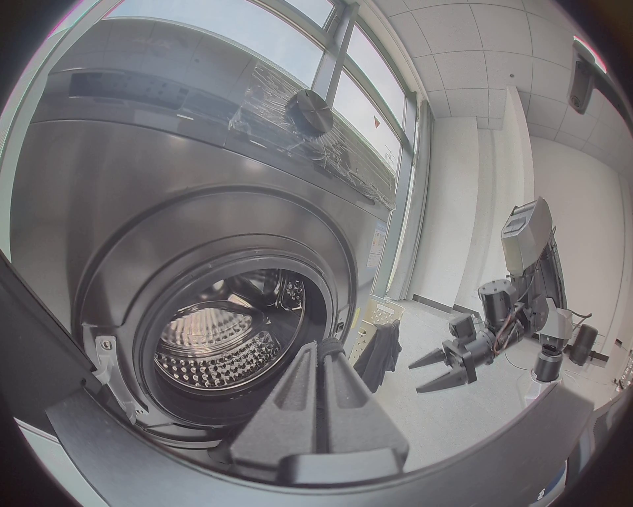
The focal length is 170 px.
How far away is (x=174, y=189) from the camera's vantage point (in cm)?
10.9

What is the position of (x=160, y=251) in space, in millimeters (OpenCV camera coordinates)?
(-134, -2, 116)

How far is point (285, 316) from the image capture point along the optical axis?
1.772ft

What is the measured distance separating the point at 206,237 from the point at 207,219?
1.7cm

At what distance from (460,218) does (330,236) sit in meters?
2.40

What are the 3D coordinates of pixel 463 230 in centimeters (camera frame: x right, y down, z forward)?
(186.4, -28.5, 173.8)

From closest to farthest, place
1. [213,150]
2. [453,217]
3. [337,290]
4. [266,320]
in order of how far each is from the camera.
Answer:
[213,150]
[337,290]
[266,320]
[453,217]

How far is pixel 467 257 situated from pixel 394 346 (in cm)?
189.4

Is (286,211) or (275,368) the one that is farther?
(275,368)

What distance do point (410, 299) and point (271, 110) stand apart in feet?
8.55

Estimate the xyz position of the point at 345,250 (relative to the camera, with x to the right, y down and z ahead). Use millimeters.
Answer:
(50, -5, 294)

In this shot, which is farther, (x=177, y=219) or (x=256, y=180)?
(x=256, y=180)

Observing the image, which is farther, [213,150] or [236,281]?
[236,281]

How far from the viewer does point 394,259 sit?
6.576 feet

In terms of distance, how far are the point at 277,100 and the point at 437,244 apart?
2425 millimetres

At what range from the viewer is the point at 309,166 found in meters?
0.19

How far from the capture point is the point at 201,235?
14.0 cm

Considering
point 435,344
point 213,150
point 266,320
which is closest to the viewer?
point 213,150

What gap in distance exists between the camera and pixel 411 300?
7.192 ft

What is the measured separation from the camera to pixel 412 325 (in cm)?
141.5

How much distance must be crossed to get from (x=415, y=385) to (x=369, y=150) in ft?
3.50

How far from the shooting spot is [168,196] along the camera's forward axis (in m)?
0.11

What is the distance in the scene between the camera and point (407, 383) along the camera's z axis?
0.71 m
